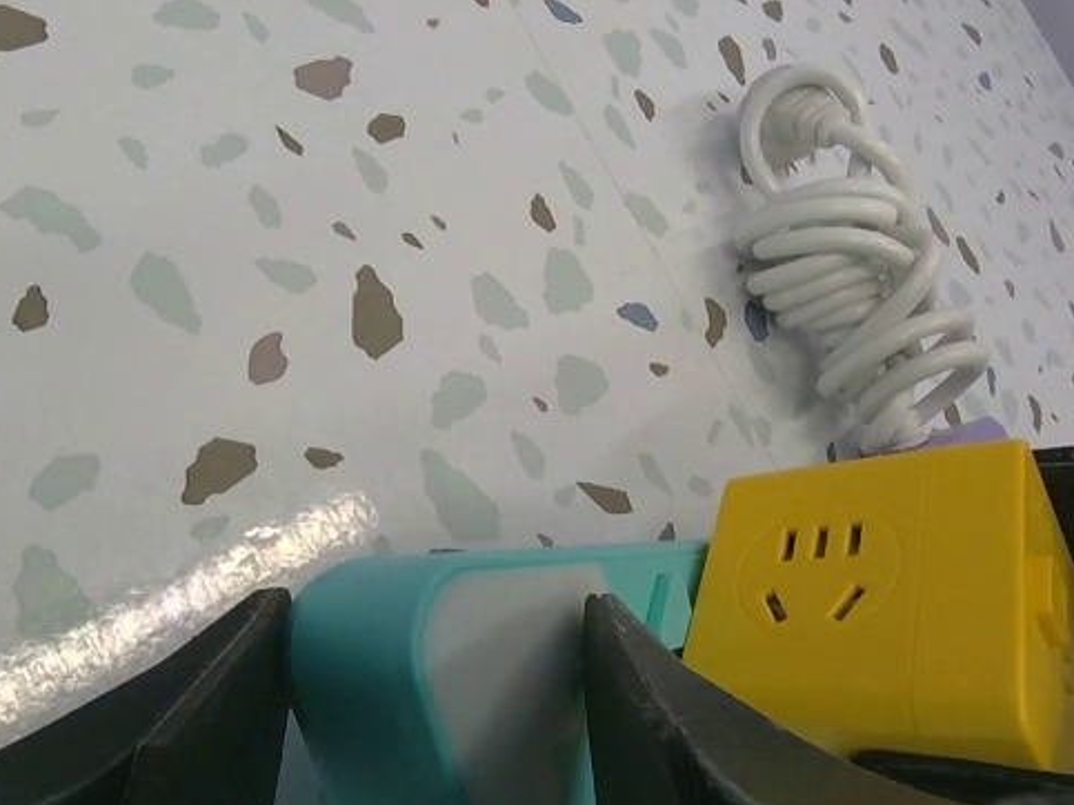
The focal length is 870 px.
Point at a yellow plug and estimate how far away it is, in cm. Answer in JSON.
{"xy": [892, 603], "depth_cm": 15.0}
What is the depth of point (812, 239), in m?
0.267
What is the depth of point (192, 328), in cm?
18.7
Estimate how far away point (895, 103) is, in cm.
42.2
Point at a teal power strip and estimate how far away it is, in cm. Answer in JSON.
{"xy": [436, 666], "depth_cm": 11.7}
